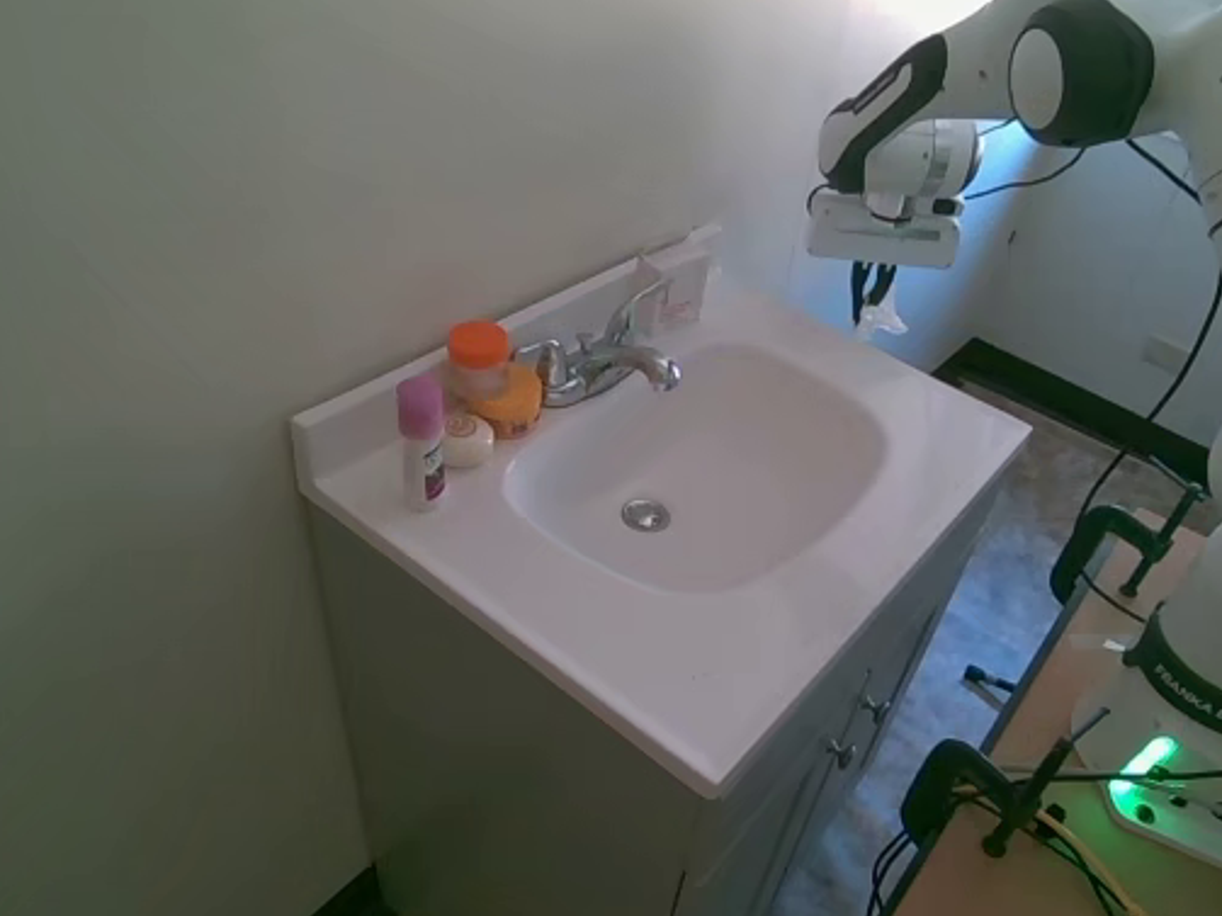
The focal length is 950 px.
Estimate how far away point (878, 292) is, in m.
1.284
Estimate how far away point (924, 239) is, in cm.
122.4
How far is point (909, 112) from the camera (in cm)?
91.5
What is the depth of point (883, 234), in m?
1.223
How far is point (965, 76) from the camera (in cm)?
86.0
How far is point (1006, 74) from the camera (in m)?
0.832
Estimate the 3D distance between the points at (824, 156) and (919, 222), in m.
0.203
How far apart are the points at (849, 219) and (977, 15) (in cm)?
36.8
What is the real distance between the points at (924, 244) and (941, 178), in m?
0.179
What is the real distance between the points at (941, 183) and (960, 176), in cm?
2.2
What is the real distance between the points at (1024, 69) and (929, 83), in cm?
9.1
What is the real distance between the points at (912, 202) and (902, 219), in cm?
3.3
